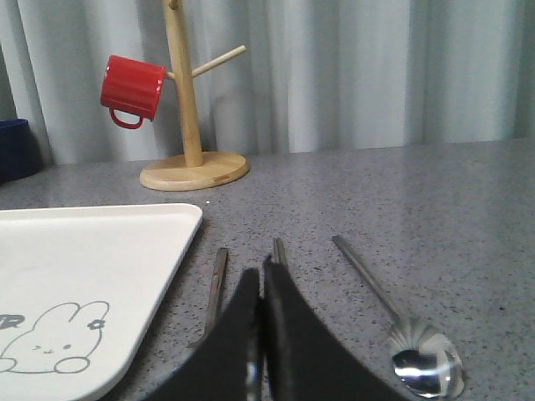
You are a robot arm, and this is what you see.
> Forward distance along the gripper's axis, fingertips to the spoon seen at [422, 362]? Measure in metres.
Around 0.088 m
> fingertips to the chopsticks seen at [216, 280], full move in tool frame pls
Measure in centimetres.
Left 3.5 cm / down 11.9 cm / forward 18.7 cm
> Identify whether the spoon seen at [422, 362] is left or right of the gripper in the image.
Right
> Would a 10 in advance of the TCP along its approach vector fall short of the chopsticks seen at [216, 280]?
Nope
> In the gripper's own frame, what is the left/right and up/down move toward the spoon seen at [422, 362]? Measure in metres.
Right 0.085 m / down 0.104 m
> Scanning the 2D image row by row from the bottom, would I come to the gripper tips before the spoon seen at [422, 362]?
Nope
